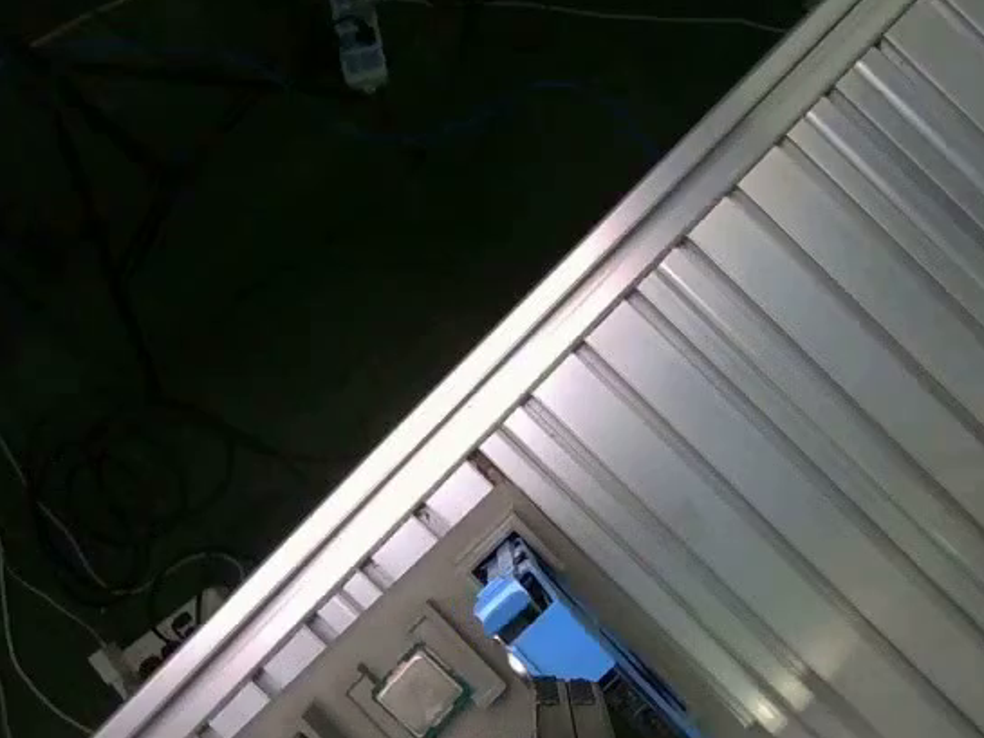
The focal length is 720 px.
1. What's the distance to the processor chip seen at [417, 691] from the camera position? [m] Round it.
Approx. 0.35 meters.
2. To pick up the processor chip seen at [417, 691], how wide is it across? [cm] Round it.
Approx. 4 centimeters.
